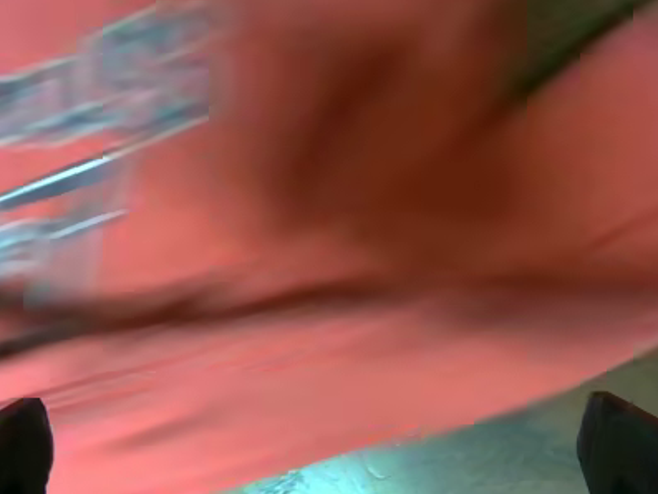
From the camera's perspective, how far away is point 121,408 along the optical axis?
209mm

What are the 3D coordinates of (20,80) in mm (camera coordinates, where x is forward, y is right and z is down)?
(215, -127, -69)

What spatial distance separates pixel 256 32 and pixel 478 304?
13.1 cm

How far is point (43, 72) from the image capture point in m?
0.214

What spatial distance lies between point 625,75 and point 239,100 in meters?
0.139

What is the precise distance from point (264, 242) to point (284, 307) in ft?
0.084

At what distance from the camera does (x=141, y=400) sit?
0.208 meters

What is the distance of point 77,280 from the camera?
0.697ft

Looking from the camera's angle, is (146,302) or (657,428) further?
(146,302)

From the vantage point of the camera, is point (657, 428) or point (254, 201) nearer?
point (657, 428)

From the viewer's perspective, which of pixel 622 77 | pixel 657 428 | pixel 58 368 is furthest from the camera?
pixel 58 368

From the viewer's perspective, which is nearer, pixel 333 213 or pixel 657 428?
pixel 657 428

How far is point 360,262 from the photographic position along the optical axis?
201 millimetres

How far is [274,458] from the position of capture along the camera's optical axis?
0.201m

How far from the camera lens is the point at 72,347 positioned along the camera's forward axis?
21.2 cm

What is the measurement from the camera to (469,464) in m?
0.192

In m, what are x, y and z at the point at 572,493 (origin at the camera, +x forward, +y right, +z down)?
(0.188, 0.084, 0.085)

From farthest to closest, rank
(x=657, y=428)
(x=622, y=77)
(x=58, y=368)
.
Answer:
(x=58, y=368)
(x=622, y=77)
(x=657, y=428)

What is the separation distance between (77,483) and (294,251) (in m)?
0.127

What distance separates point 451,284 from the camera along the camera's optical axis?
0.643 ft

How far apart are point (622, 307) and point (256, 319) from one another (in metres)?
0.130

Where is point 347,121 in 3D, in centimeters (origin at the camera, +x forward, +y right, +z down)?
(20.2, 0.7, -4.7)

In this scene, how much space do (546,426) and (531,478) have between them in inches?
0.74
